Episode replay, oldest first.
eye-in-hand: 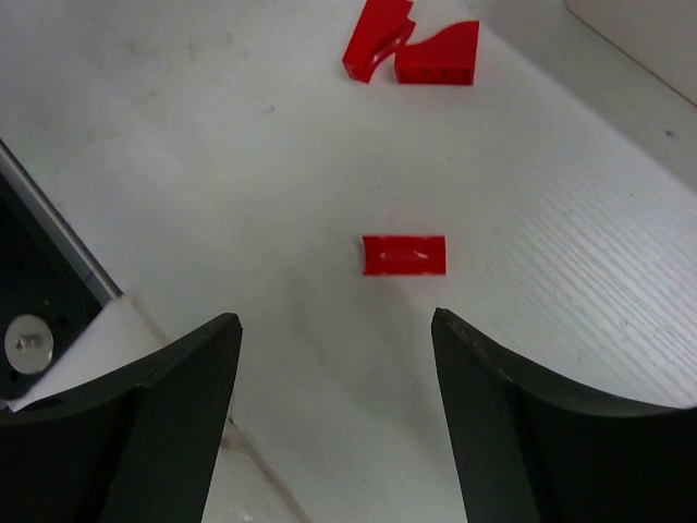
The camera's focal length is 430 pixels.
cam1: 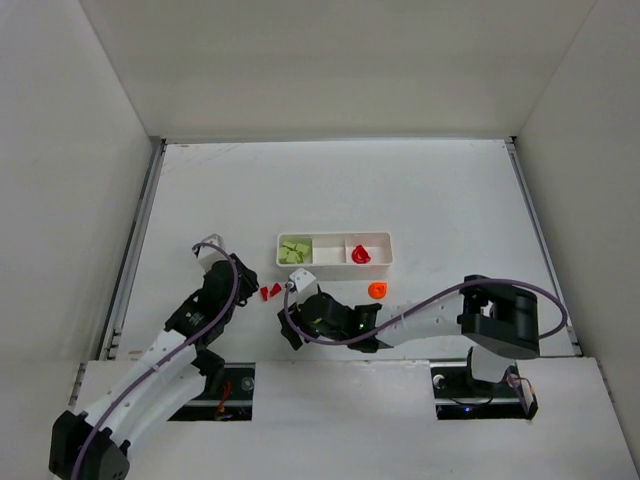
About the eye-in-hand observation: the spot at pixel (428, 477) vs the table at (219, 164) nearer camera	The spot at pixel (428, 477)
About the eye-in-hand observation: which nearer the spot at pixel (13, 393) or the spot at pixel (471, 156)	The spot at pixel (471, 156)
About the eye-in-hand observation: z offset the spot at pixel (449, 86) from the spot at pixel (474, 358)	8 cm
